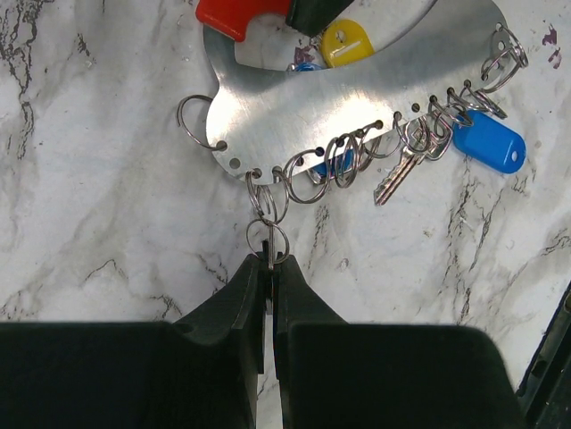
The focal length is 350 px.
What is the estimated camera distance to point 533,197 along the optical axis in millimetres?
197

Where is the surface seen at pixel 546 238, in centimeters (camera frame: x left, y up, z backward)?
(-15.3, -1.1, -20.4)

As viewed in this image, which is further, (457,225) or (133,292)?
(457,225)

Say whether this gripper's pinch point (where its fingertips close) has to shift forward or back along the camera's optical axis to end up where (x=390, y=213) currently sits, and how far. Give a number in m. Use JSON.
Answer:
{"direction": "forward", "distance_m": 0.026}

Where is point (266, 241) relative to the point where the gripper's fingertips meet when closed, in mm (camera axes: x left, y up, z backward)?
(3, 9, -6)

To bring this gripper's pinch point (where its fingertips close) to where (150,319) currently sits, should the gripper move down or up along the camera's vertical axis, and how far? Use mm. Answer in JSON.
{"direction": "down", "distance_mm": 26}

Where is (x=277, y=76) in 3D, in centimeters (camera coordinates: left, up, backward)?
(0.4, 5.9, -14.5)

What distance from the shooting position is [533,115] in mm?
187

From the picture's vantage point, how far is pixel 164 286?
0.502 feet

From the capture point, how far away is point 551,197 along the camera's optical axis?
0.656 feet

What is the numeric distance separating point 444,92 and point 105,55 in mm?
147

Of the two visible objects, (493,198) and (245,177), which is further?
(493,198)

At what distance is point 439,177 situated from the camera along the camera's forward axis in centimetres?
17.9

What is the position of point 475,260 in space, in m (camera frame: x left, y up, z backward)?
(-0.105, -0.023, -0.194)

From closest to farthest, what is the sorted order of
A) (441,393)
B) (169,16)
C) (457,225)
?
1. (441,393)
2. (169,16)
3. (457,225)

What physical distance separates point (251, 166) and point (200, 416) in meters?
0.11

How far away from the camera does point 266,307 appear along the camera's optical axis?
11.5cm

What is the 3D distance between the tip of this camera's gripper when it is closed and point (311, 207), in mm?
33

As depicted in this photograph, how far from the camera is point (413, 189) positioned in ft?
0.58

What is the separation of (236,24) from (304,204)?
79 millimetres

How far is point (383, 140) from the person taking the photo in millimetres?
167

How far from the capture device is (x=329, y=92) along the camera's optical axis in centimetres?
15.0

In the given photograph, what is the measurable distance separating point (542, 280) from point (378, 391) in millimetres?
234

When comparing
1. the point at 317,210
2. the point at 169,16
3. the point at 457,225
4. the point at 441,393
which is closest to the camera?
the point at 441,393

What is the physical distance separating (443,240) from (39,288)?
0.625 feet

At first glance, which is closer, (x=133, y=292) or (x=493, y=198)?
(x=133, y=292)

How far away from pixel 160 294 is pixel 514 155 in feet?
0.62
